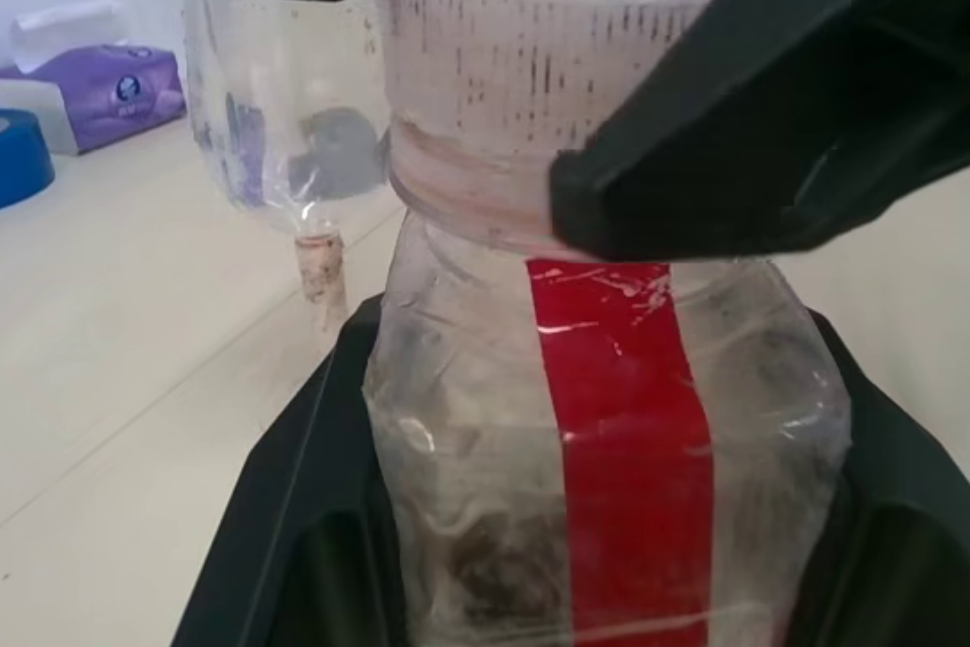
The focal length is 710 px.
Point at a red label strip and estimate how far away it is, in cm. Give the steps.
Pixel: (622, 386)
Opposite edges: (564, 466), (709, 449)
Span in the image = √((709 − 564)² + (466 − 449)²) = 146 px
Actual span ≈ 1.2 cm
Depth = focal length × actual span / span in the image = 710 × 1.2 / 146 = 5.8 cm
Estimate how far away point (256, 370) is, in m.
0.310
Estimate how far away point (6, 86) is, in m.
0.568
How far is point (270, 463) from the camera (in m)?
0.064
